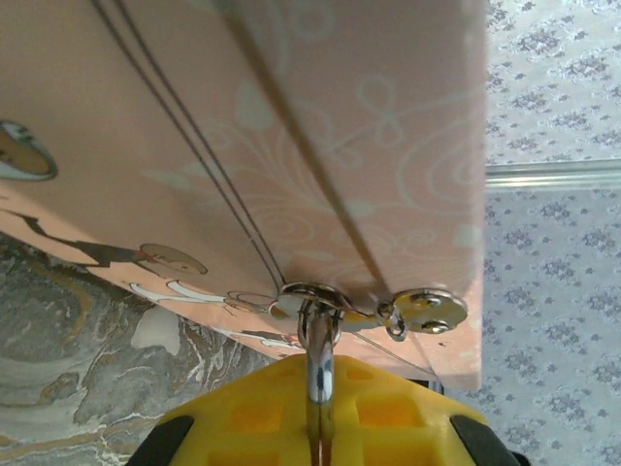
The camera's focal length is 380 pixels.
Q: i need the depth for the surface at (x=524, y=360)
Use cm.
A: 65.1 cm.
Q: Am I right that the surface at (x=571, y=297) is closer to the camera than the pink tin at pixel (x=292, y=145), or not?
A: Nope.
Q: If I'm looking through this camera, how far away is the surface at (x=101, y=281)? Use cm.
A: 10.7 cm.
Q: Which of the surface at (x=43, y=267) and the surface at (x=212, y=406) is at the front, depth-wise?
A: The surface at (x=212, y=406).
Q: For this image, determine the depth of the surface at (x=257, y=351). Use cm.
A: 18.2 cm.
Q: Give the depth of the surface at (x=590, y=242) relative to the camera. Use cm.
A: 68.3 cm.
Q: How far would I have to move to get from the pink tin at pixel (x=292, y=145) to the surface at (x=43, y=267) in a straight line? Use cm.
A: 8.1 cm.
